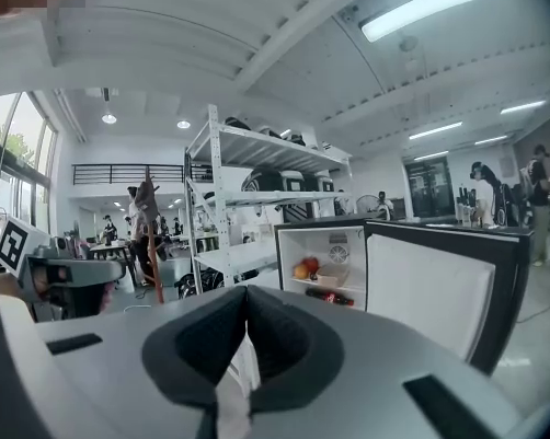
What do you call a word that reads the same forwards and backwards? It is called a palindrome.
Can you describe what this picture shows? A wide-angle view past a dark gripper shows an open mini fridge with food inside, a white metal shelving rack, and people in a bright workshop-like room.
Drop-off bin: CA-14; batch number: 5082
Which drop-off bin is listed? CA-14
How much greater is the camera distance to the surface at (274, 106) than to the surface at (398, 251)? about 1.754 m
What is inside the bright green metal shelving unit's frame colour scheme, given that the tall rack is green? The rack is white, not green.
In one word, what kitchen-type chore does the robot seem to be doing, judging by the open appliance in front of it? Restocking
